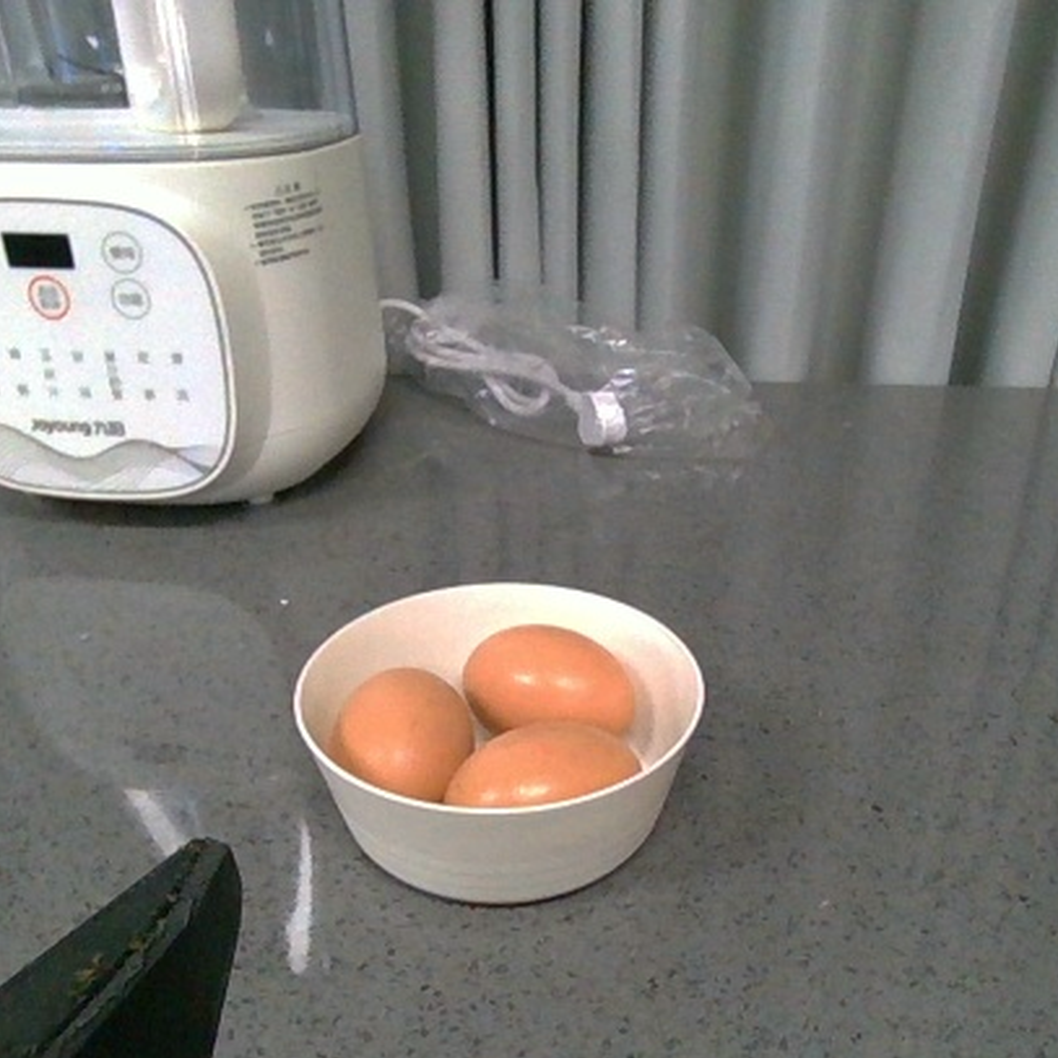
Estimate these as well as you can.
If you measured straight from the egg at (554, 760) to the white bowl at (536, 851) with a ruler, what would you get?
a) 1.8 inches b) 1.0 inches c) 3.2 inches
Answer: b
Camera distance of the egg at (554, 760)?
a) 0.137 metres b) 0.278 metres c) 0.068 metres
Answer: b
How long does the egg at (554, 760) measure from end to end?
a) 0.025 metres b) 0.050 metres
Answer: b
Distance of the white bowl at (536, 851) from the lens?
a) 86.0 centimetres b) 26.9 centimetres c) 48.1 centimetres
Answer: b
